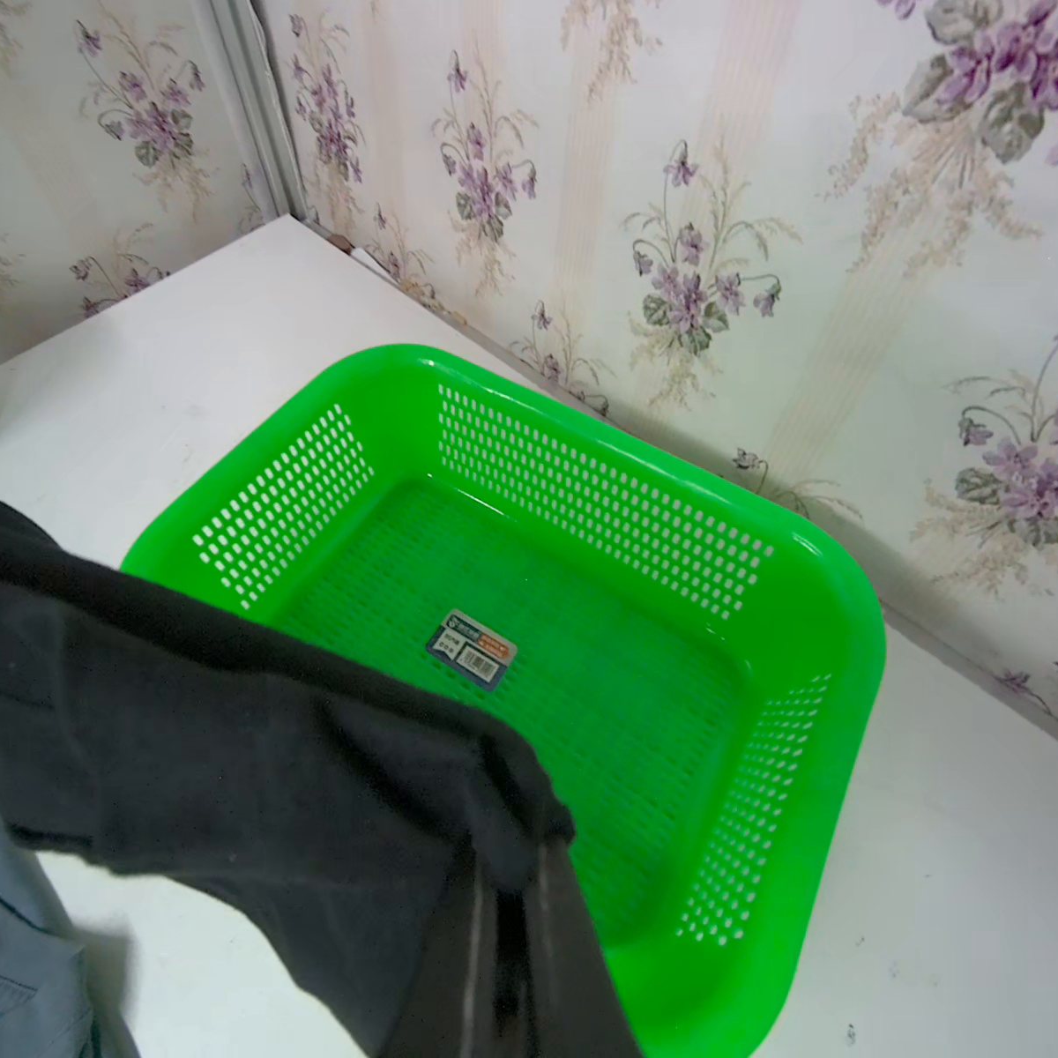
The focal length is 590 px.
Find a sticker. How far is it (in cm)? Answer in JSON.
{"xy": [477, 651], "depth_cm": 39.5}
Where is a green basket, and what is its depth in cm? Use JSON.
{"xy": [424, 494], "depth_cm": 46.7}
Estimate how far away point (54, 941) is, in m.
0.31
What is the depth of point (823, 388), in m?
0.39
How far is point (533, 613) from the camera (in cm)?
41.1
